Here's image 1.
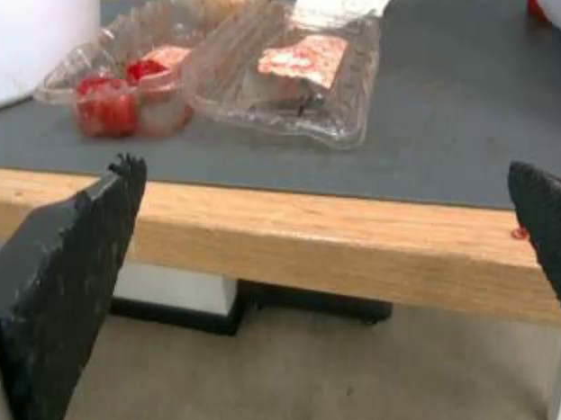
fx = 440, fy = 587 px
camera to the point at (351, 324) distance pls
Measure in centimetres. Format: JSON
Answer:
{"answer_cm": 125.1}
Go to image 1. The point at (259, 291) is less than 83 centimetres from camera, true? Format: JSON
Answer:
{"answer": false}
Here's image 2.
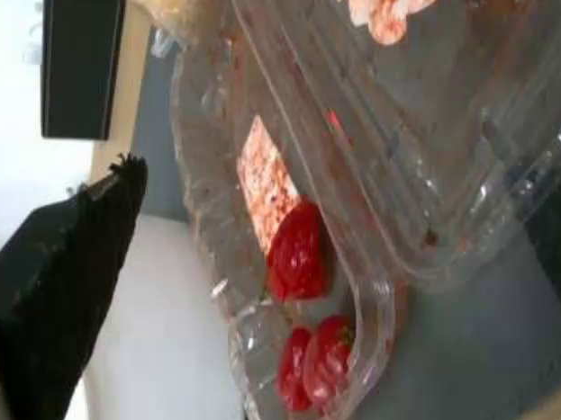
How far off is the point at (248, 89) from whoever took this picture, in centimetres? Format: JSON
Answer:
{"answer_cm": 24.9}
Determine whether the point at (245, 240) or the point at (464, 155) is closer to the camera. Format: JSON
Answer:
{"answer": "point at (464, 155)"}
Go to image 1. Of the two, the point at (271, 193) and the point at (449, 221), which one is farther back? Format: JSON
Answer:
{"answer": "point at (271, 193)"}
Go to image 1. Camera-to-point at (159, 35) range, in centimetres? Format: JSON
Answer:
{"answer_cm": 38.4}
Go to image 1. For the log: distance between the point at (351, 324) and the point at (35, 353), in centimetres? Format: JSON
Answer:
{"answer_cm": 121.7}
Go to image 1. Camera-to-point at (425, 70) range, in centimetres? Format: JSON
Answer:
{"answer_cm": 32.1}
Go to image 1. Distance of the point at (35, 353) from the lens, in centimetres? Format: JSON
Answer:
{"answer_cm": 7.8}
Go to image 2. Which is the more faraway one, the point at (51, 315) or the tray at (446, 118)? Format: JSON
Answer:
{"answer": "tray at (446, 118)"}
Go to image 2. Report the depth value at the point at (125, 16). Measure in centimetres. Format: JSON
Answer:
{"answer_cm": 58.2}
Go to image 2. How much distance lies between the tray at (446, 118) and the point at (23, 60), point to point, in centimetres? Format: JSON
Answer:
{"answer_cm": 76.1}
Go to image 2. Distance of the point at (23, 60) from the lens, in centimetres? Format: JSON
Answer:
{"answer_cm": 71.6}
